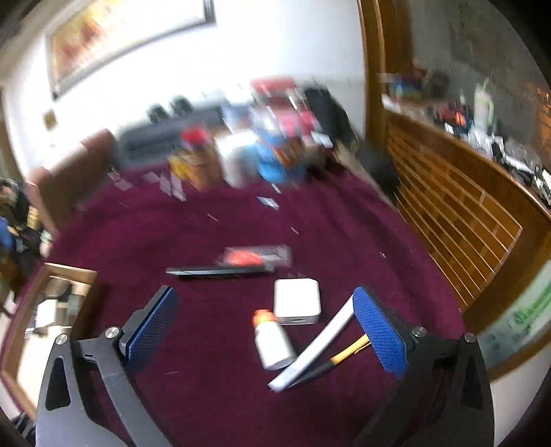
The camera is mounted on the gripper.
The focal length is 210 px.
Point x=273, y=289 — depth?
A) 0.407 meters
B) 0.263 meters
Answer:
B)
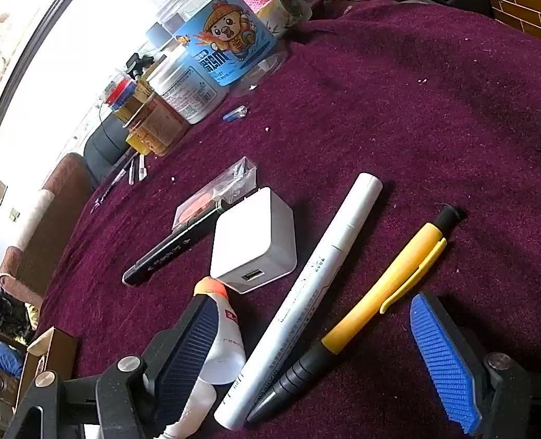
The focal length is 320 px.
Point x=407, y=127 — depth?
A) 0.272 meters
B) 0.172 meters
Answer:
B)
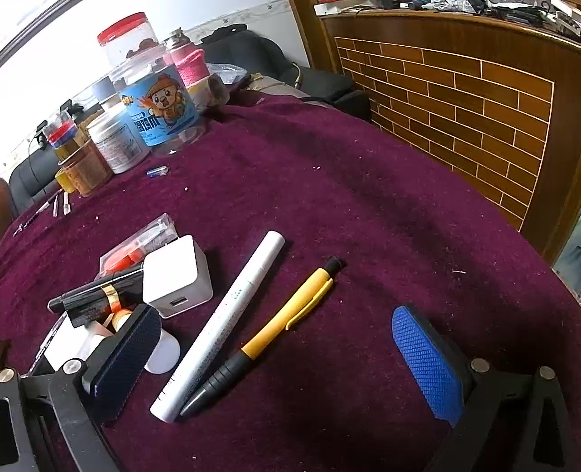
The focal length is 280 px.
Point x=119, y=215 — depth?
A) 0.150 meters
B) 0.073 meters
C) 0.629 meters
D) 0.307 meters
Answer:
D)
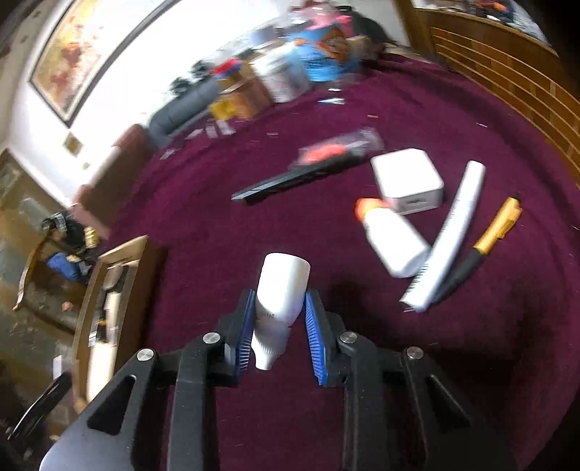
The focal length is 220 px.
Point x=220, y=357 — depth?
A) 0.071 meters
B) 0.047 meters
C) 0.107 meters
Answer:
A)
